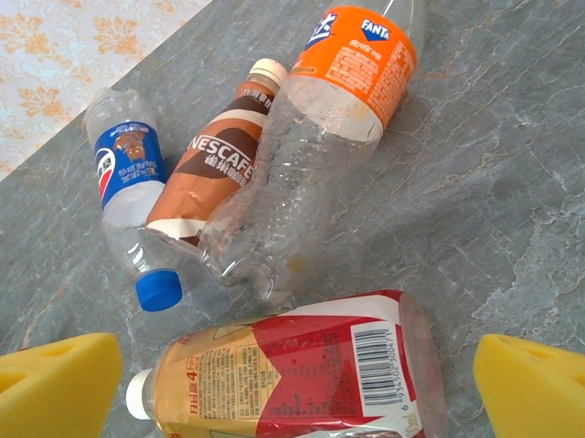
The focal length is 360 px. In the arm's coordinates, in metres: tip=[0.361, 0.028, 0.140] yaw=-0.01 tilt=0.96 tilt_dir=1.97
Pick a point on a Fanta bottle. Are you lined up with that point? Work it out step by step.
Fanta bottle: pixel (347, 81)
Going straight down, the gripper lands at: (372, 354)
Error right in the image: about 0.000 m
Error up in the image: about 0.139 m
Image right, in the arm's axes = (cos(yaw), sin(yaw)) = (cos(-0.01), sin(-0.01)) = (1.000, -0.010)
Image up, in the arm's axes = (-sin(yaw), cos(yaw)) = (0.010, 1.000)
Move = error right * image right + error up * image up = 0.000 * (1.000, -0.010) + 0.139 * (0.010, 1.000) = (0.001, 0.139) m
Goal = tip + move = (0.361, 0.028) + (0.001, 0.139) = (0.362, 0.167) m
Length of the move = sqrt(0.001^2 + 0.139^2) = 0.139 m
Lined up (within 0.02 m)? 0.139 >= 0.02, so no
